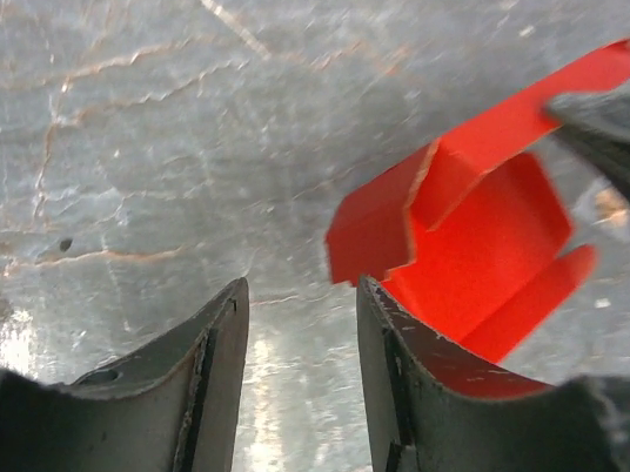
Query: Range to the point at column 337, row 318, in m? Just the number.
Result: 0.237
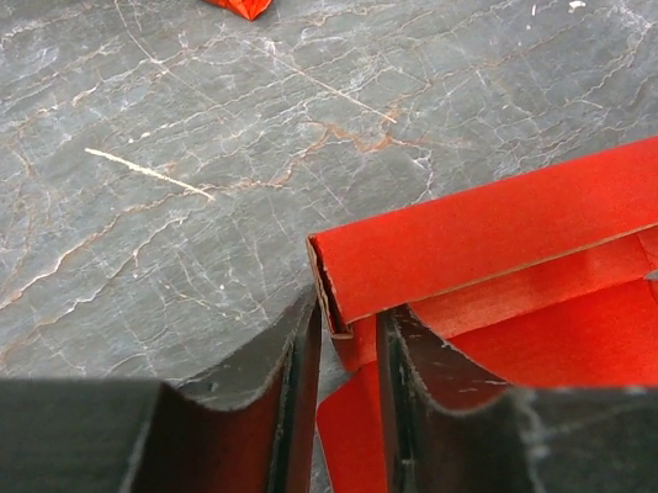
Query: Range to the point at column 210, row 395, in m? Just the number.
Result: 0.072
